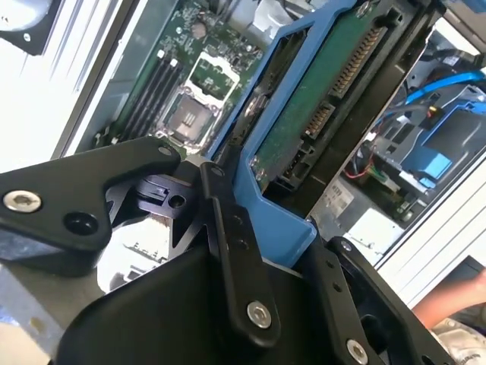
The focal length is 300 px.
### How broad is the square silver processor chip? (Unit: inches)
The true width of the square silver processor chip is 1.9 inches.

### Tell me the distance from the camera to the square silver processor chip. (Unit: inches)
The square silver processor chip is at a depth of 18.5 inches.

